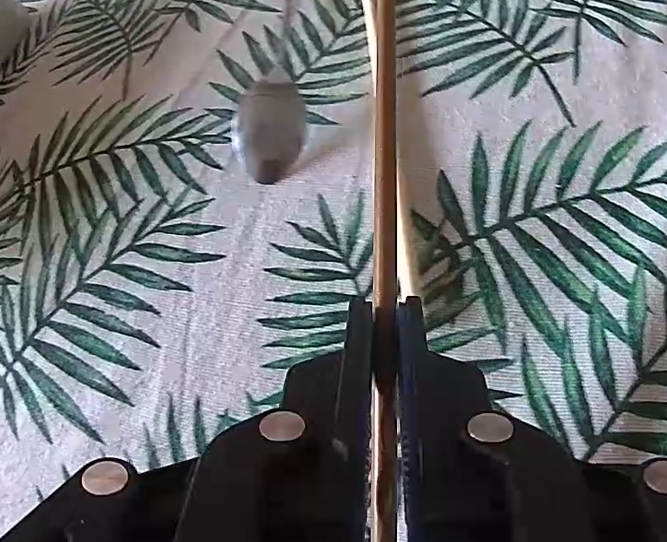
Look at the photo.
Measured from the camera, the brown chopstick at (384, 106) is 16 cm away.
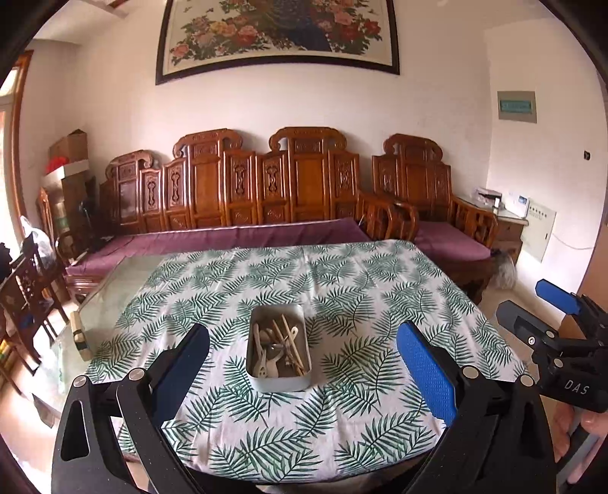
Measured from the camera, pixel (423, 128) is 144 cm away.
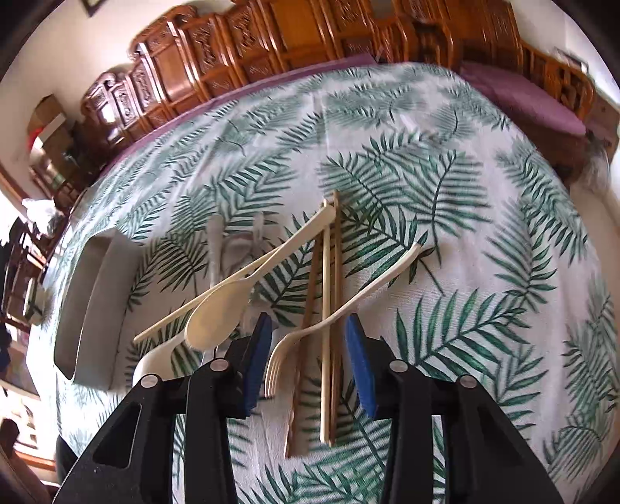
Measured from the camera, the cream spoon at (217, 314) is 16 cm away.
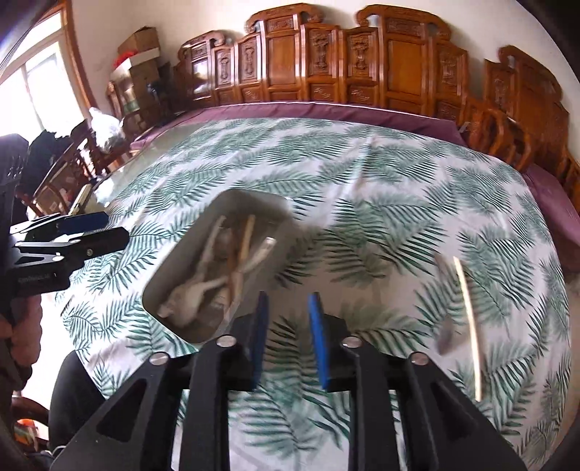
Measured from the camera, the pale chopstick at (470, 318) is 19 cm away.
